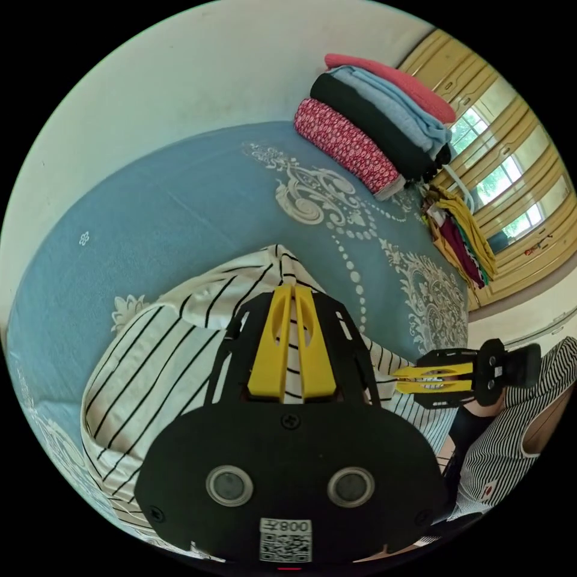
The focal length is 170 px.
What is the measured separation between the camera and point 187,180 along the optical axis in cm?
25.1

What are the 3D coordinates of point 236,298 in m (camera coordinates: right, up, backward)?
(-0.065, -0.005, -0.198)

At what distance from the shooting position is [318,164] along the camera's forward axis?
414mm

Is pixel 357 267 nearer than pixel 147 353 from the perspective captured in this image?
No

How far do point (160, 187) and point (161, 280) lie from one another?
199 millimetres

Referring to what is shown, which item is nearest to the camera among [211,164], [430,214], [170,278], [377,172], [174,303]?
[174,303]

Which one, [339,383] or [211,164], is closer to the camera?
[339,383]

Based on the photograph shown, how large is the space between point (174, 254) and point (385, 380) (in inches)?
14.96

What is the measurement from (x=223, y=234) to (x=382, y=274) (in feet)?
1.066

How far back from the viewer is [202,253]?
22.4cm

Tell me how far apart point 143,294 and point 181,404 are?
0.499ft

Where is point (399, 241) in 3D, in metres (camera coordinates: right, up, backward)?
(0.311, 0.151, -0.413)

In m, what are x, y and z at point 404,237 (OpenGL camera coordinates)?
(0.352, 0.176, -0.436)

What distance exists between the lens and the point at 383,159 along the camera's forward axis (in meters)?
0.357

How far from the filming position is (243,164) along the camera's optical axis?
31.4cm

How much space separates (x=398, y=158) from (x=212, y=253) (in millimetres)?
567

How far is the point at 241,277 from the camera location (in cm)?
21.3

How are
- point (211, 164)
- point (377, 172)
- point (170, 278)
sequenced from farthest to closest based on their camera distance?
point (377, 172), point (211, 164), point (170, 278)

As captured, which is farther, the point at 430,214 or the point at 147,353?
the point at 430,214

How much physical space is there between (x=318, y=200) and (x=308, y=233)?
0.114 metres

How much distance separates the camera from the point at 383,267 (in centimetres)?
34.7

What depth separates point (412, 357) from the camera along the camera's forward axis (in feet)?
0.971

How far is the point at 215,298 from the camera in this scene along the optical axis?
18.6 cm
